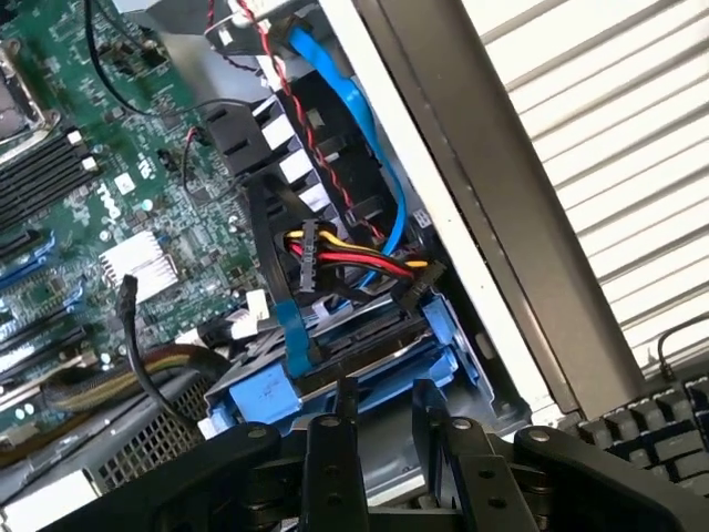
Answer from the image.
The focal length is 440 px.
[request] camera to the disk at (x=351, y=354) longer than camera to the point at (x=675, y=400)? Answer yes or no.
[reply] no
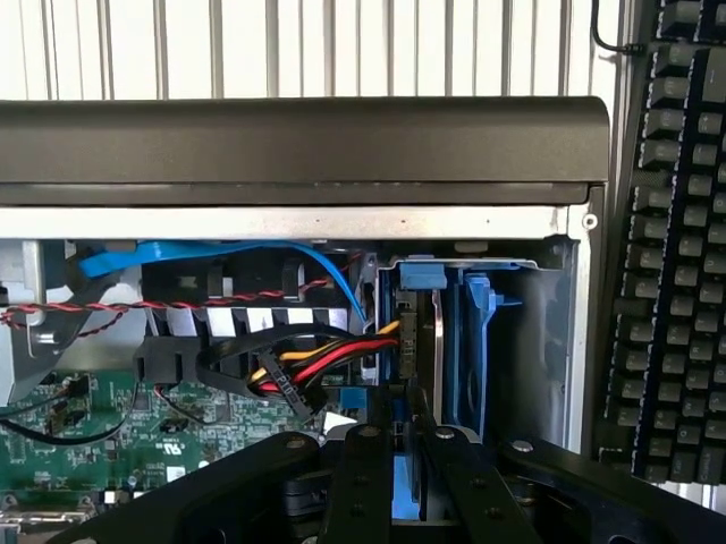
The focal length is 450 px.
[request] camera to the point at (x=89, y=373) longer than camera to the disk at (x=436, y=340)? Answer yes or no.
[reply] yes
